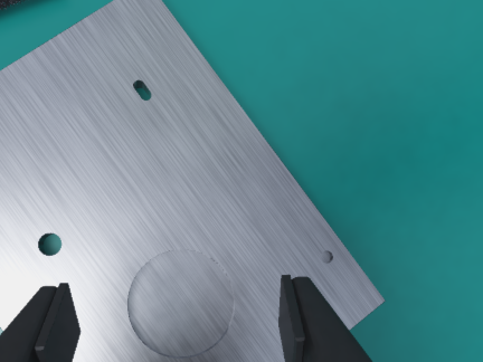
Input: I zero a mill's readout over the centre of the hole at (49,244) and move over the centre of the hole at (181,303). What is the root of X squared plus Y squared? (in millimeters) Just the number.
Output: 56
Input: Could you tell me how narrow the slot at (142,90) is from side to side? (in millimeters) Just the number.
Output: 5
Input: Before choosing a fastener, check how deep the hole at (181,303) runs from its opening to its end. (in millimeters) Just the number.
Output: 4
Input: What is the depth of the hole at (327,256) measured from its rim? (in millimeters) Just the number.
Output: 3
